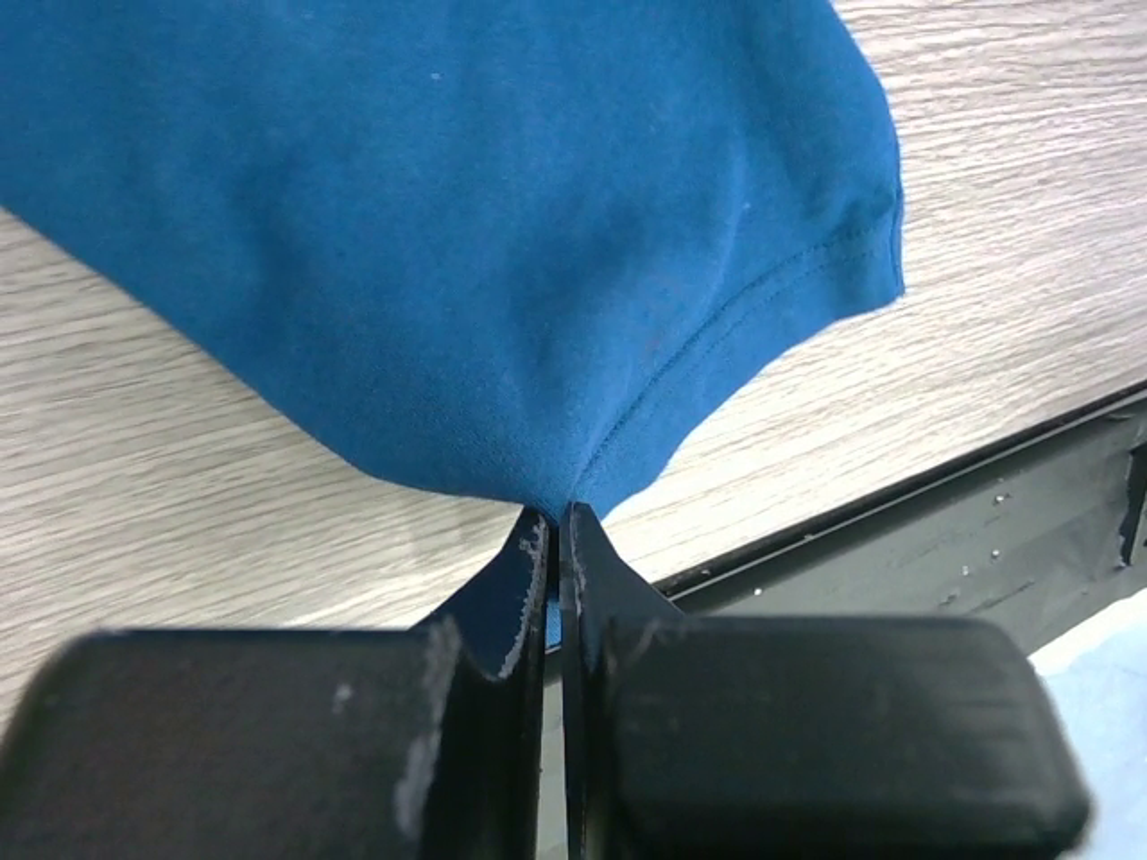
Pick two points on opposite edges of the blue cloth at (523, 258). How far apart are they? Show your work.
True size ≈ 19.6 cm
Edge pixels: (81, 258), (896, 258)
Size in the image = 896 − 81 = 815 px
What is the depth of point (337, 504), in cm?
16.1
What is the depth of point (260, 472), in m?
0.15
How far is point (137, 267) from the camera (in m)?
0.13
